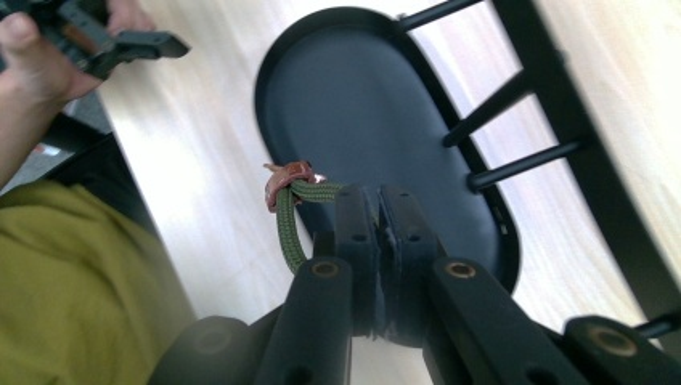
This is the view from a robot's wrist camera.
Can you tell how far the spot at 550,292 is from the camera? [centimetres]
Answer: The depth is 30.2 centimetres.
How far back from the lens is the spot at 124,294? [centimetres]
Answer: Roughly 36.5 centimetres from the viewpoint.
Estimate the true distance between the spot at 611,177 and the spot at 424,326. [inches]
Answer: approx 3.4 inches
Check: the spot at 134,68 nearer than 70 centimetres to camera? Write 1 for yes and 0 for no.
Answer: 1
